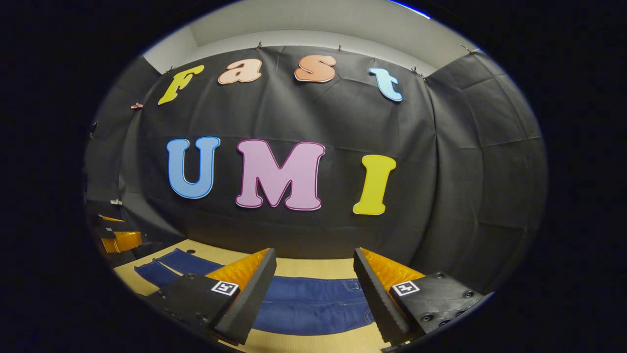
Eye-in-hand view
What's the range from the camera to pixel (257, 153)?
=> 22.5 inches
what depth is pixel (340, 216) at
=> 25.4 inches
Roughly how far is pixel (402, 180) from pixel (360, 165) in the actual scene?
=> 9.6 inches
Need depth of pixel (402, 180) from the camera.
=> 26.4 inches
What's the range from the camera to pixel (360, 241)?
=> 27.0 inches
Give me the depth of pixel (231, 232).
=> 23.4 inches
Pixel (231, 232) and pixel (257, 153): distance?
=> 16.1 inches
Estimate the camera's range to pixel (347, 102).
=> 24.2 inches
